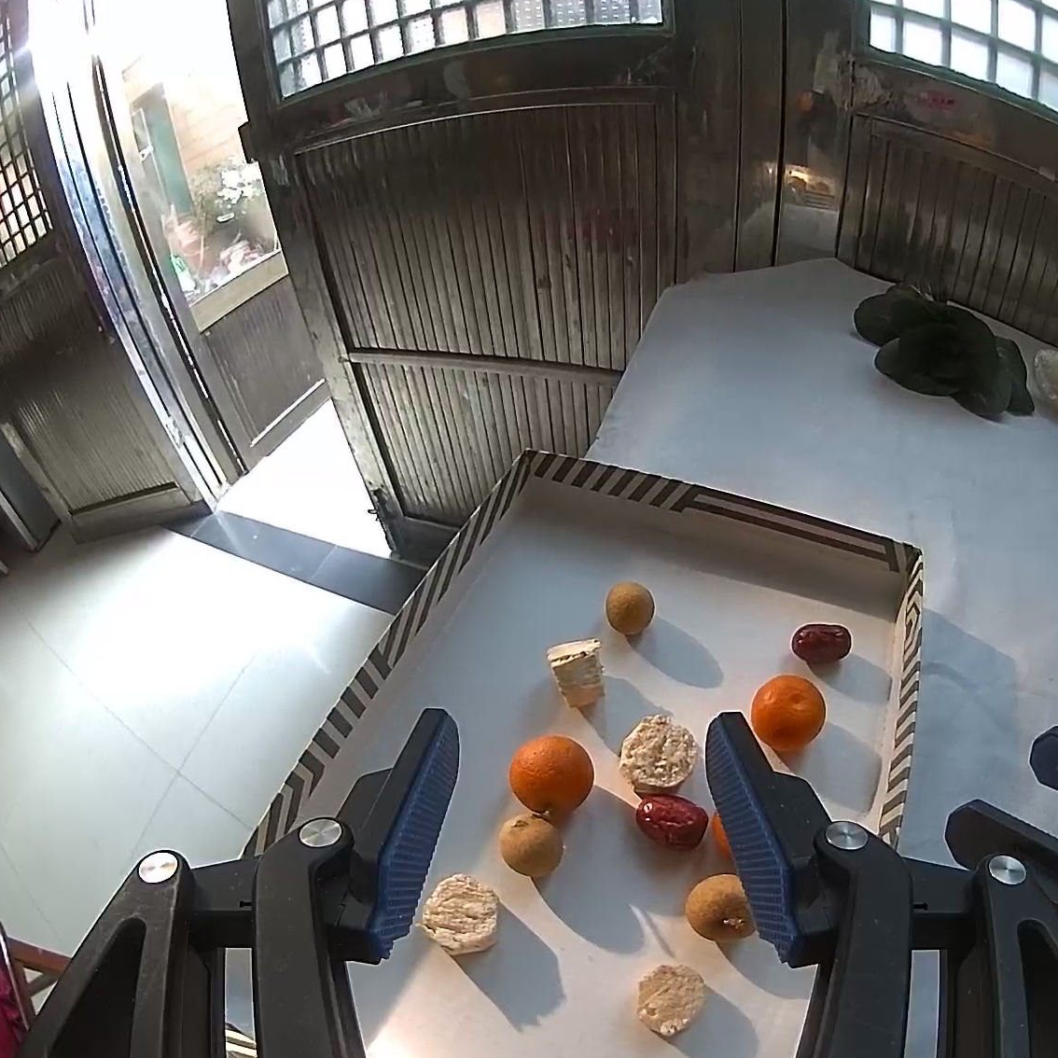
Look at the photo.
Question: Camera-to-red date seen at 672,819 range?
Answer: 20.1 cm

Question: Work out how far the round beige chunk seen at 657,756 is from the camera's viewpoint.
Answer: 21.7 cm

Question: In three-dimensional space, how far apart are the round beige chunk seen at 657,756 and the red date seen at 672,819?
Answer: 2.7 cm

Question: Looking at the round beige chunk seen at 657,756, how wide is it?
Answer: 3.1 cm

